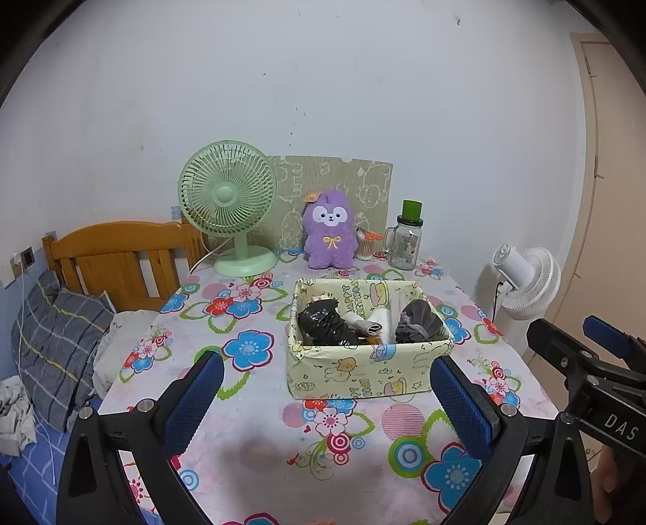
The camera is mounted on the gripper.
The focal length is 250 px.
need distance the rolled grey-white cloth at column 365, row 325 to the purple plush toy at column 329, row 230
A) 76.8 cm B) 36.7 cm
=> B)
need distance the wooden headboard at column 117, row 254 to the green lid at column 412, row 211
A) 99.2 cm B) 46.9 cm
=> A)
need distance point column 292, row 454 to the small orange-lidded cup at column 365, row 246
A) 108.3 cm B) 56.9 cm
=> B)
need distance the pale yellow cartoon-print fabric box at column 363, row 371 to the green desk fan at column 230, row 206
A) 191.3 cm B) 87.9 cm C) 18.6 cm D) 40.4 cm
=> D)
